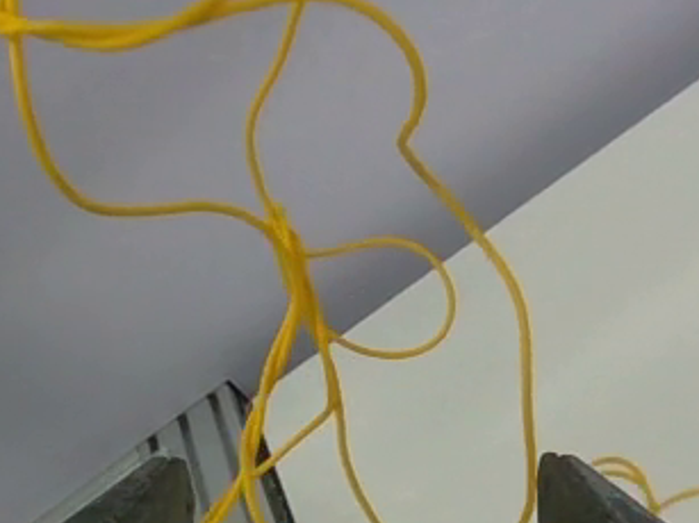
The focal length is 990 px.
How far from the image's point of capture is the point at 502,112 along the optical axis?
731mm

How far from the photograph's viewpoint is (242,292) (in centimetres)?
74.0

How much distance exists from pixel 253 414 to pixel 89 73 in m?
0.26

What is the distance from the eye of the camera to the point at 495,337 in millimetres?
637

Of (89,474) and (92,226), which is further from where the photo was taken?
(89,474)

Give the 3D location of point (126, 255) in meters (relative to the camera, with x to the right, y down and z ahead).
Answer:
(-0.157, -0.003, 0.700)

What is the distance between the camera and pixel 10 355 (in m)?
0.71

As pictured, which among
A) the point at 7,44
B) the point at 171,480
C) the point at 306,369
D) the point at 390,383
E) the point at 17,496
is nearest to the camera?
the point at 171,480

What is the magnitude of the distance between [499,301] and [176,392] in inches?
10.58

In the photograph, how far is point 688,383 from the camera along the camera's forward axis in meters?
0.53

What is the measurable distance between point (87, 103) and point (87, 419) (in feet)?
0.82

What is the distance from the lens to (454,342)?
657 millimetres

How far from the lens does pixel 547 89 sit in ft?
2.41

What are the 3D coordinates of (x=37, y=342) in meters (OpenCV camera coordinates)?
(-0.225, 0.059, 0.711)

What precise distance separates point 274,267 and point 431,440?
7.91 inches

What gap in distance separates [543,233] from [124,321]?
30.8cm

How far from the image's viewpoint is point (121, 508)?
0.376ft

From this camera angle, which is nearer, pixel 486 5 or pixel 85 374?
pixel 486 5

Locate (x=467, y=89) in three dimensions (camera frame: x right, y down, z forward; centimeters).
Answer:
(8.5, -12.1, 71.6)

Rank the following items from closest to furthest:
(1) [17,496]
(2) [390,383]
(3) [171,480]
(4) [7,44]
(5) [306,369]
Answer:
(3) [171,480] < (4) [7,44] < (2) [390,383] < (5) [306,369] < (1) [17,496]

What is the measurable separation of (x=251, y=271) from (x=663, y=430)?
0.34m

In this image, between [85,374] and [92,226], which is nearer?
[92,226]

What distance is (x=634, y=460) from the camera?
1.681 feet
